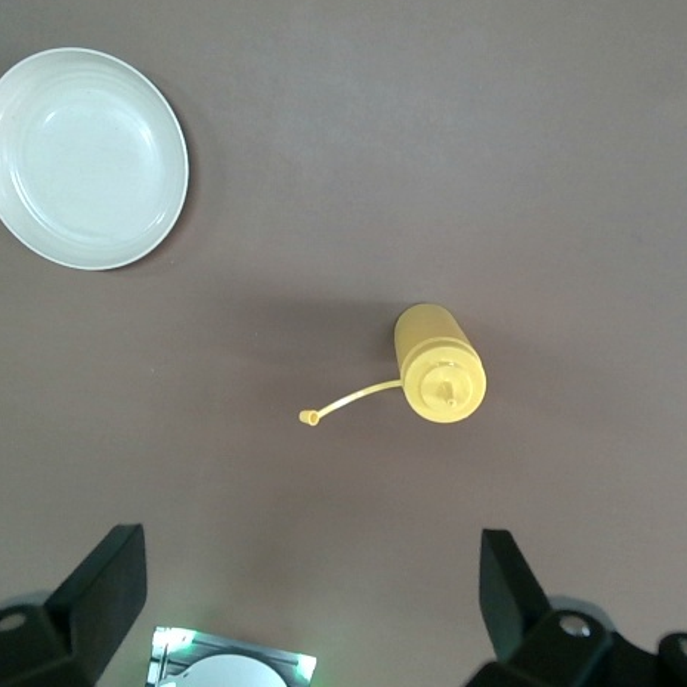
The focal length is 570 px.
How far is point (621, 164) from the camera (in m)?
0.545
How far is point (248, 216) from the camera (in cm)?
56.3
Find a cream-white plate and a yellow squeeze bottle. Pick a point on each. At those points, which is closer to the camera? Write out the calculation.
Cream-white plate: at (83, 158), depth: about 54.8 cm
Yellow squeeze bottle: at (439, 365), depth: about 42.2 cm
Compare the depths: 42.2 < 54.8
Closer: yellow squeeze bottle
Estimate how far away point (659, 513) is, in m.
0.634
